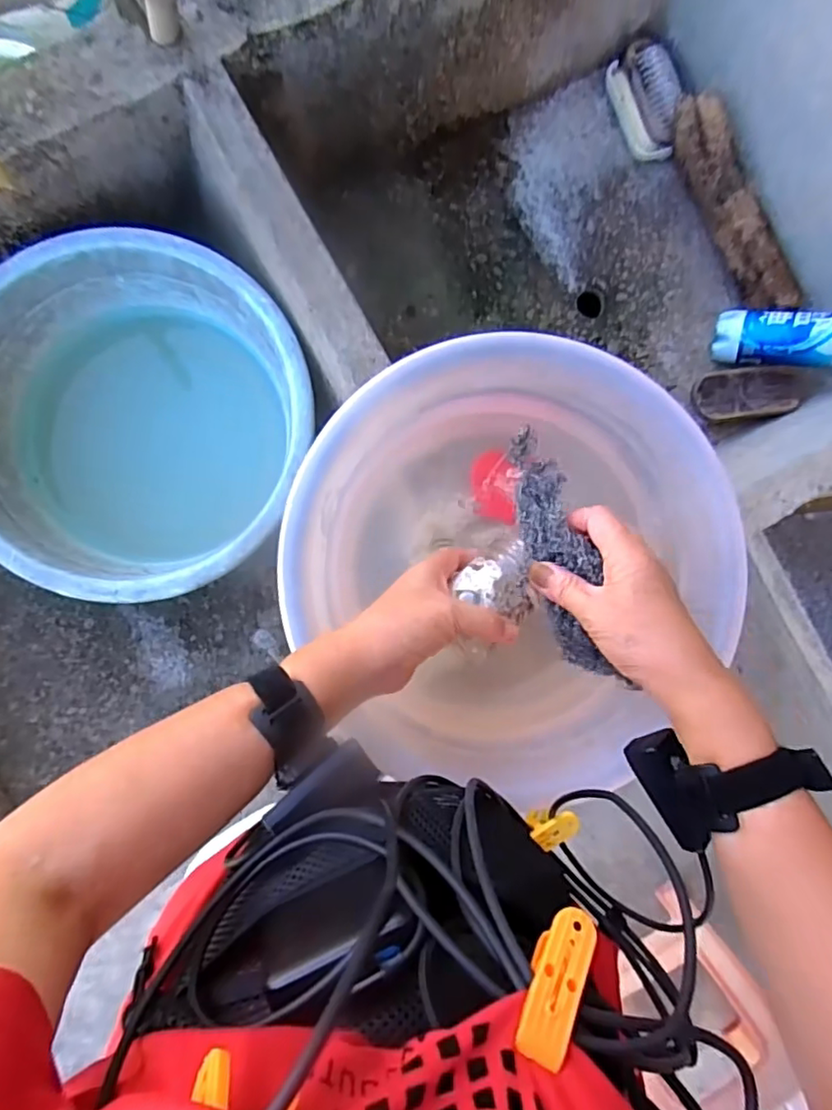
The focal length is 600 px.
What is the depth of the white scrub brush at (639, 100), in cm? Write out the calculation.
Edges: (627, 47), (670, 156)
Real size across the line of sight ≈ 14.7 cm
Apparent size = √((670 - 627)² + (156 - 47)²) = 117 px
Distance from the camera = focal length · real size / apparent size = 600 · 14.7 / 117 = 75.4 cm
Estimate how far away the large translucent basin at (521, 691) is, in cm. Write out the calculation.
Edges: (521, 333), (521, 812)
Real size across the line of sight ≈ 39.6 cm
Apparent size = 812 - 333 = 479 px
Distance from the camera = focal length · real size / apparent size = 600 · 39.6 / 479 = 49.6 cm
